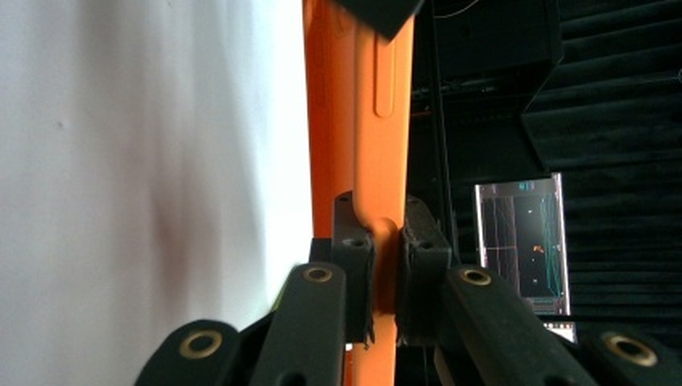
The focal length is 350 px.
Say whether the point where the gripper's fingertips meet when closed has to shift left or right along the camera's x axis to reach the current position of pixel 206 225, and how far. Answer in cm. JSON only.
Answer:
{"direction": "left", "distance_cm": 6.6}

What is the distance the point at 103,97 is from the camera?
108 millimetres

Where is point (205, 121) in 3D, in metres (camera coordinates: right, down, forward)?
(-0.060, -0.032, 0.153)

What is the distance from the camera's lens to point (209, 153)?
0.507 ft

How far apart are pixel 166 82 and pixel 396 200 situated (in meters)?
0.11

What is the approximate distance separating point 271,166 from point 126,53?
0.326 ft

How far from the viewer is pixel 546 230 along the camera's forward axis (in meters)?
1.11

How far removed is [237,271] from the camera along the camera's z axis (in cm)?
16.5

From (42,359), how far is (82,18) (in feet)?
0.31

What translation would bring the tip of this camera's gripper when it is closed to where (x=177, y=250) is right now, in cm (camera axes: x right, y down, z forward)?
(-7.0, 1.3, 1.9)

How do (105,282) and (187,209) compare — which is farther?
(187,209)

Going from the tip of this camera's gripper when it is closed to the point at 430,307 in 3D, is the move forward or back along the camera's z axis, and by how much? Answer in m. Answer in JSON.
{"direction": "back", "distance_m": 0.036}

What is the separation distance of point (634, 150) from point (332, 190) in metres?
2.60

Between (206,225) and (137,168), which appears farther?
(206,225)

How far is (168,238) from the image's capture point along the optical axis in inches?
5.02

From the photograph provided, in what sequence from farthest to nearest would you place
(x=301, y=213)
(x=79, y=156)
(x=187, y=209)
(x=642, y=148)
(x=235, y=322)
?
(x=642, y=148) > (x=301, y=213) > (x=235, y=322) > (x=187, y=209) > (x=79, y=156)

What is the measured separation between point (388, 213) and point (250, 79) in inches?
5.71

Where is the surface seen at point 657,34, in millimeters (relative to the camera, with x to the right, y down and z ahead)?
(1738, -877, 1909)

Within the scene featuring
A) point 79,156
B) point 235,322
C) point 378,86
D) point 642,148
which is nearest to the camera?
point 378,86

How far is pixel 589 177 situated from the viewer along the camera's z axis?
212.0 cm

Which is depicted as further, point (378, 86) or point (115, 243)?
point (115, 243)

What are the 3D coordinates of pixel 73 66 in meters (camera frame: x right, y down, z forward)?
(-0.077, -0.037, 0.100)

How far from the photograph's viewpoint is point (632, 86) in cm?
198.0

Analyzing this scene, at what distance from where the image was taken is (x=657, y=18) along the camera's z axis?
1.89 meters

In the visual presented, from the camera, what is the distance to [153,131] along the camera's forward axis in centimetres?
12.6

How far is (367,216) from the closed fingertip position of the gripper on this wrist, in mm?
30
